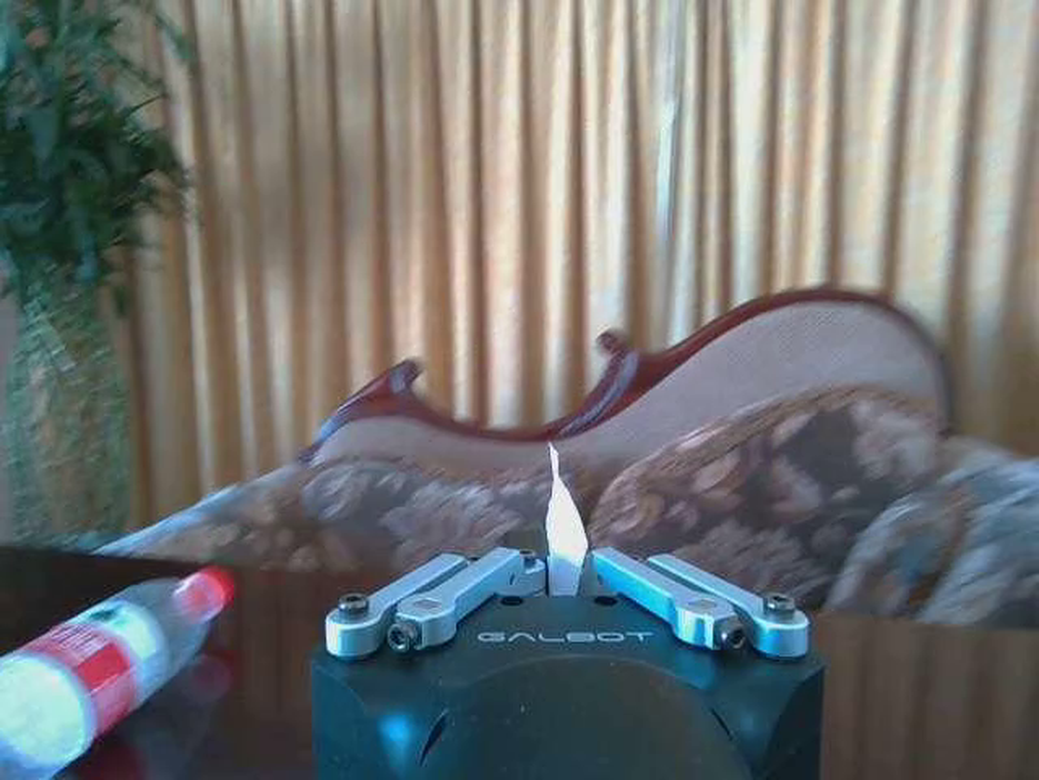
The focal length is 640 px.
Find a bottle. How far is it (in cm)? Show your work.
Pixel: (98, 667)
Opposite edges: (71, 617), (137, 708)
Apparent span = √((137 - 71)² + (708 - 617)²) = 112 px
True span ≈ 6.2 cm
Distance from the camera = focal length × true span / apparent span = 640 × 6.2 / 112 = 35.4 cm
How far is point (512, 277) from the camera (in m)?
2.21
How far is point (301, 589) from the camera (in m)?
0.53
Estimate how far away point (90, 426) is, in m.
1.85
